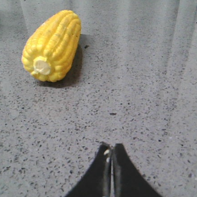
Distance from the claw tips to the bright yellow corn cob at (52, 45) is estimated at 14.5 centimeters.
